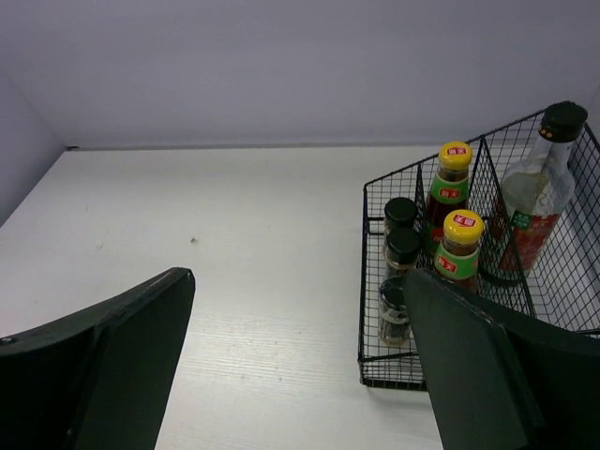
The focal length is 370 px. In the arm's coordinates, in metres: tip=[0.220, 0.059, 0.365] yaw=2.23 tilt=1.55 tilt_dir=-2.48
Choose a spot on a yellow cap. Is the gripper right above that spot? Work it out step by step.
Yellow cap: pixel (463, 225)
Where the gripper would land: (353, 439)
Gap right in the image ≈ 0.122 m
Gap up in the image ≈ 0.128 m
Image right, in the arm's axes = (cos(yaw), sin(yaw)) = (cos(2.23), sin(2.23)) = (-0.612, 0.790)
Image up, in the arm's axes = (-sin(yaw), cos(yaw)) = (-0.790, -0.612)
Move = gap right × image right + gap up × image up = 0.122 × (-0.612, 0.790) + 0.128 × (-0.790, -0.612) = (-0.176, 0.018) m
Target = tip + move = (0.220, 0.059) + (-0.176, 0.018) = (0.044, 0.077) m
Length of the move = √((-0.176)² + 0.018²) = 0.177 m
Lined up (within 0.02 m)? 0.177 ≥ 0.02, so no
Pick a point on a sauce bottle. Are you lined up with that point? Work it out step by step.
Sauce bottle: pixel (448, 192)
Where the gripper would land: (353, 439)
Gap right in the image ≈ 0.136 m
Gap up in the image ≈ 0.210 m
Image right, in the arm's axes = (cos(yaw), sin(yaw)) = (cos(2.23), sin(2.23)) = (-0.612, 0.790)
Image up, in the arm's axes = (-sin(yaw), cos(yaw)) = (-0.790, -0.612)
Move = gap right × image right + gap up × image up = 0.136 × (-0.612, 0.790) + 0.210 × (-0.790, -0.612) = (-0.249, -0.021) m
Target = tip + move = (0.220, 0.059) + (-0.249, -0.021) = (-0.029, 0.038) m
Length of the move = √((-0.249)² + (-0.021)²) = 0.250 m
Lined up (within 0.02 m)? 0.250 ≥ 0.02, so no
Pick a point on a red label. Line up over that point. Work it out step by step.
Red label: pixel (446, 264)
Where the gripper would land: (353, 439)
Gap right in the image ≈ 0.112 m
Gap up in the image ≈ 0.118 m
Image right, in the arm's axes = (cos(yaw), sin(yaw)) = (cos(2.23), sin(2.23)) = (-0.612, 0.790)
Image up, in the arm's axes = (-sin(yaw), cos(yaw)) = (-0.790, -0.612)
Move = gap right × image right + gap up × image up = 0.112 × (-0.612, 0.790) + 0.118 × (-0.790, -0.612) = (-0.162, 0.016) m
Target = tip + move = (0.220, 0.059) + (-0.162, 0.016) = (0.058, 0.075) m
Length of the move = √((-0.162)² + 0.016²) = 0.163 m
Lined up already (within 0.02 m)? 0.163 ≥ 0.02, so no
